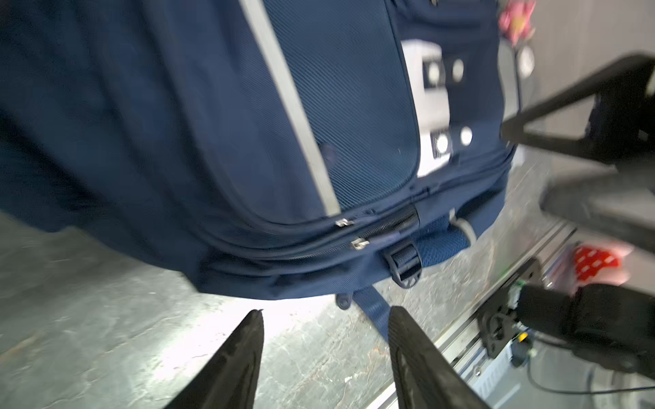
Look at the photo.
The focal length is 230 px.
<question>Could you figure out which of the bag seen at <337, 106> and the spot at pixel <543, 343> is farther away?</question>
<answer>The spot at pixel <543, 343></answer>
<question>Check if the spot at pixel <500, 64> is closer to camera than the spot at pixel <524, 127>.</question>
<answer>No</answer>
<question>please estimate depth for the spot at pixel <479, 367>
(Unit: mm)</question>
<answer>Approximately 327 millimetres</answer>
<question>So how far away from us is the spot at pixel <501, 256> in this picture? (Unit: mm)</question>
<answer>Approximately 372 millimetres</answer>
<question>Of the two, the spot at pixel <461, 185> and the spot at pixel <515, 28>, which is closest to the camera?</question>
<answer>The spot at pixel <461, 185></answer>
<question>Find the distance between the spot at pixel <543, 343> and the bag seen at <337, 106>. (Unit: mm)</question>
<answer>Approximately 556 millimetres</answer>
